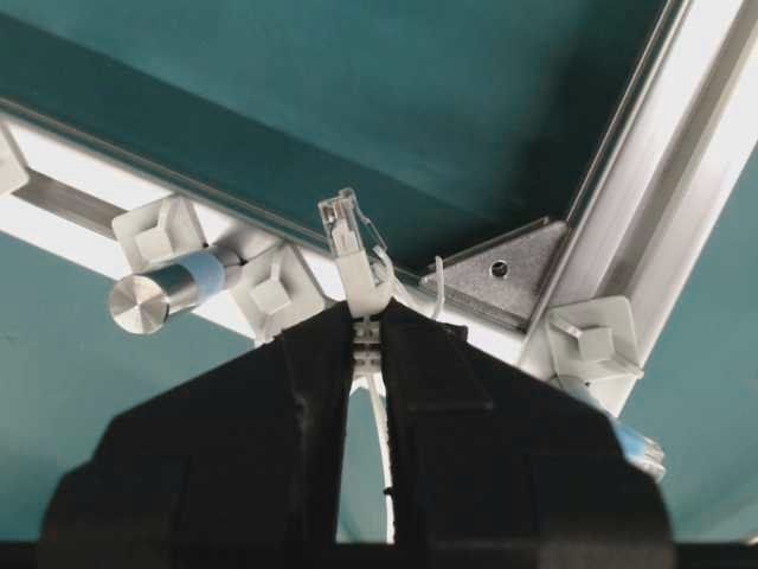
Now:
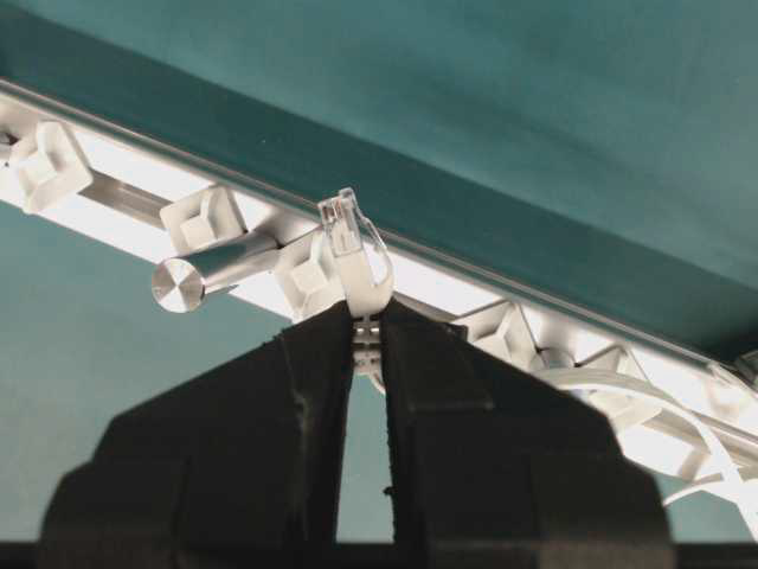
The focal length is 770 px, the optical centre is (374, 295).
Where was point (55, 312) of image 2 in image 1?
out of view
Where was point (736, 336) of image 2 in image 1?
[425, 247]
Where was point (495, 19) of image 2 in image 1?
out of view
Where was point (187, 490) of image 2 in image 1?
on the gripper
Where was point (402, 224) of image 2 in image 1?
[106, 129]
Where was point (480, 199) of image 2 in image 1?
[182, 106]
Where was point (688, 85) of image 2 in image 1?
out of view
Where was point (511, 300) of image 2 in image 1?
[179, 194]
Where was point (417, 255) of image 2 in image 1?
[89, 148]
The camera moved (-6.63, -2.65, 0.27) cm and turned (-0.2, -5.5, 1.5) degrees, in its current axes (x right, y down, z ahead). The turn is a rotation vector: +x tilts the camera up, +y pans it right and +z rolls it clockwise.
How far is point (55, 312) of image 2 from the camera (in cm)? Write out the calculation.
Same point in image 1: out of view, so can't triangulate
Estimated depth ≈ 25.9 cm
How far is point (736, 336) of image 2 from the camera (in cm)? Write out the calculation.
Same point in image 1: (425, 247)
Lens distortion: small
With the camera's turn undone = (425, 247) rotated by (0.2, 5.5, -1.5) degrees = (499, 241)
Shift in x = 499 - 736 = -237 px
Pixels from centre = 499 - 374 = 125 px
Depth = (focal length * move right - pixels from centre * move ahead) / shift = (770 * (-6.63) - 125 * 0.27) / (-237) = (-5105.1 - 33.75) / (-237) = -5138.85 / (-237) = 21.7 cm
